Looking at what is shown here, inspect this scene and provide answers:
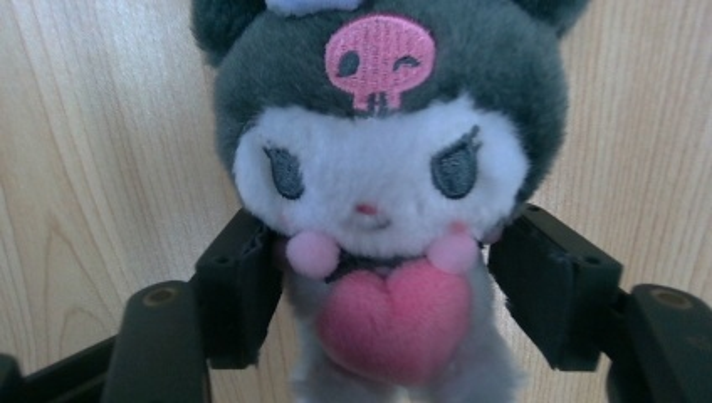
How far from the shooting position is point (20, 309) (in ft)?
0.40

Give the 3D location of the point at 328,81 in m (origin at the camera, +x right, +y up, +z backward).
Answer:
(-0.005, 0.021, -0.065)

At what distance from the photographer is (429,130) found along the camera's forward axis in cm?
6.7

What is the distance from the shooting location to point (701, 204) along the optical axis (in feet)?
0.38

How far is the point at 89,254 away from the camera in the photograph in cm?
11.9

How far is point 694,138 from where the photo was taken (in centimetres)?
11.1

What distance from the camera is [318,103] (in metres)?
0.07

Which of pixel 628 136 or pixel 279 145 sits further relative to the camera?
pixel 628 136

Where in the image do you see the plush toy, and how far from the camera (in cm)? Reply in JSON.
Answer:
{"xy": [378, 168], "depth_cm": 6.8}

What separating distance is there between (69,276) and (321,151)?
108 mm

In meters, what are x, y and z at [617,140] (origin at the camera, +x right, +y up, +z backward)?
(0.080, 0.019, -0.111)

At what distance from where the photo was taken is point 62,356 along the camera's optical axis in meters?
0.13

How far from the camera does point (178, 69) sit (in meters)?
0.11

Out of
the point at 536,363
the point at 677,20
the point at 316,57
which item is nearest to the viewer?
the point at 316,57

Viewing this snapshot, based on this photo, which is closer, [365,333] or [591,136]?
[365,333]

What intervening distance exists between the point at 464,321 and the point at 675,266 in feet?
0.32

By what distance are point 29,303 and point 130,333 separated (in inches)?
3.96

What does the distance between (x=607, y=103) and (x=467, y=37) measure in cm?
7.2
